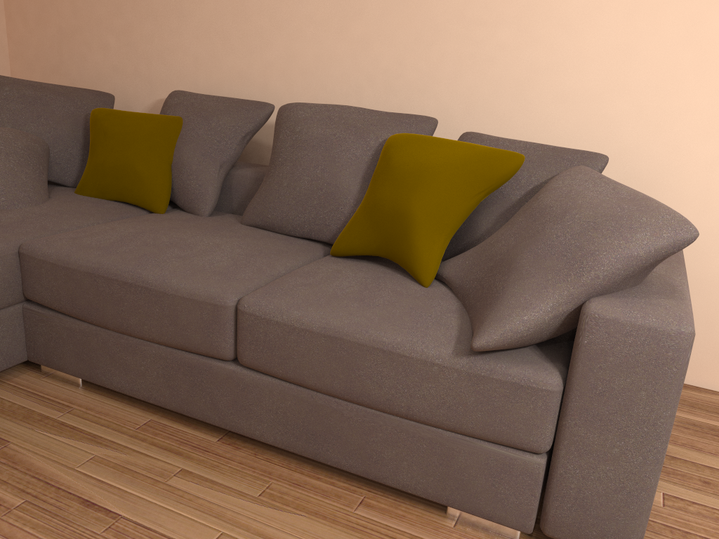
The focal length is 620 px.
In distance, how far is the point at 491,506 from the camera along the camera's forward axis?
1780mm

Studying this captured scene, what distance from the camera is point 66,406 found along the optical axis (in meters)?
2.32

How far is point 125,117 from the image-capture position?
3.09 m

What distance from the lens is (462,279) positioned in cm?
202

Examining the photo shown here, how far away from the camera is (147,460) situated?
204 centimetres

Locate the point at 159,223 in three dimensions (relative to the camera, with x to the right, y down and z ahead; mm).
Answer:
(-870, -200, 2702)

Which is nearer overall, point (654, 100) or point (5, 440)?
point (5, 440)

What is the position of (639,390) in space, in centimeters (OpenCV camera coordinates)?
(69, 30, 153)

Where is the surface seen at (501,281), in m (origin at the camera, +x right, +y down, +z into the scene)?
(0.40, 0.03, 1.76)

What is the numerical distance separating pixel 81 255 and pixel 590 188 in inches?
69.2

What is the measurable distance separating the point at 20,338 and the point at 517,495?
6.43 ft

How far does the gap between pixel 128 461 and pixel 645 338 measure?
63.2 inches

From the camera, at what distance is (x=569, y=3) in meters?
2.67

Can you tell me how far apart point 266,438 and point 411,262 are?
0.77 meters

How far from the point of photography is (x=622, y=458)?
1.59 meters

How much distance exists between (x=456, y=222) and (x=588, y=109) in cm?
106

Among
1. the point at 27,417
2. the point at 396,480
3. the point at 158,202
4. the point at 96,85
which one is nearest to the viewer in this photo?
the point at 396,480

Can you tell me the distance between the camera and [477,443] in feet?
5.74

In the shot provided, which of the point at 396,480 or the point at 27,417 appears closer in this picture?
the point at 396,480

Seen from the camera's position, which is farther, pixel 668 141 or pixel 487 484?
pixel 668 141

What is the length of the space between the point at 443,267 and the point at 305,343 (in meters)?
0.57

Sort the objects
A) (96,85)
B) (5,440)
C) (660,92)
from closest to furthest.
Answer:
(5,440), (660,92), (96,85)

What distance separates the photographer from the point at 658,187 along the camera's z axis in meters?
2.70
